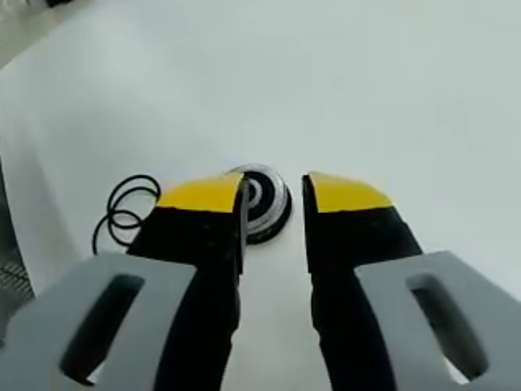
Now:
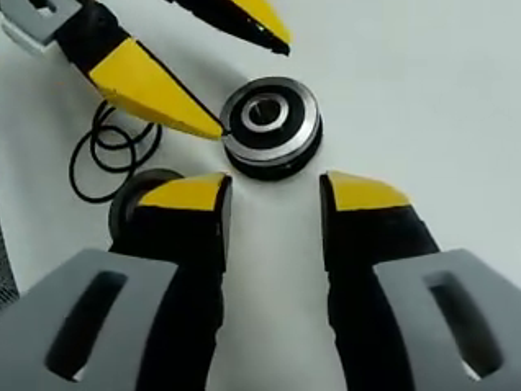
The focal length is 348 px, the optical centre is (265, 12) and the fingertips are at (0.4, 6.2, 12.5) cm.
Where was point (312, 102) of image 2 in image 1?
[280, 182]
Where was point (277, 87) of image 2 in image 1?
[253, 173]
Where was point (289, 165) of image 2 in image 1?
[268, 230]
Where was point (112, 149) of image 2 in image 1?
[126, 228]
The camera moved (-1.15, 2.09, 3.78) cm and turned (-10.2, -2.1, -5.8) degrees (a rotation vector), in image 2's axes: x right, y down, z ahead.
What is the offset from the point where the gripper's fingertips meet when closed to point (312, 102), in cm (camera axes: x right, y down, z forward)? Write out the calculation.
In image 1: (280, 182)
Lens distortion: significant, but it mostly cancels in the depth
Without the rotation = (280, 182) rotated by (10.2, 2.1, 5.8) degrees = (278, 112)
Disparity in x = 278 - 312 = -34 px
Pixels from centre = 278 - 265 = 13 px
Depth = (focal length * move right - pixels from centre * move ahead) / disparity = (348 * (-1.15) - 13 * 3.78) / (-34) = (-400.2 - 49.14) / (-34) = -449.34 / (-34) = 13.2 cm
Right of the camera = (x - centre x) * depth / focal length = (312 - 265) * 13.2 / 348 = 1.8 cm
Down from the camera = (y - centre y) * depth / focal length = (102 - 12) * 13.2 / 348 = 3.4 cm
From the fingertips = (right, down, depth) - fingertips = (1.8, 3.4, 13.2) - (0.4, 6.2, 12.5) = (1.4, -2.8, 0.7) cm
Would closing now pinch that exact spot? no
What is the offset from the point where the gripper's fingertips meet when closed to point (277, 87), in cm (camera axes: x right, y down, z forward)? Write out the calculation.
In image 1: (253, 173)
Lens distortion: too large to triangulate
Estimated depth ≈ 14.3 cm
Right of the camera = (x - centre x) * depth / focal length = (277 - 265) * 14.3 / 348 = 0.5 cm
Down from the camera = (y - centre y) * depth / focal length = (87 - 12) * 14.3 / 348 = 3.1 cm
From the fingertips = (right, down, depth) - fingertips = (0.5, 3.1, 14.3) - (0.4, 6.2, 12.5) = (0.1, -3.1, 1.8) cm
Would closing now pinch that exact spot? no
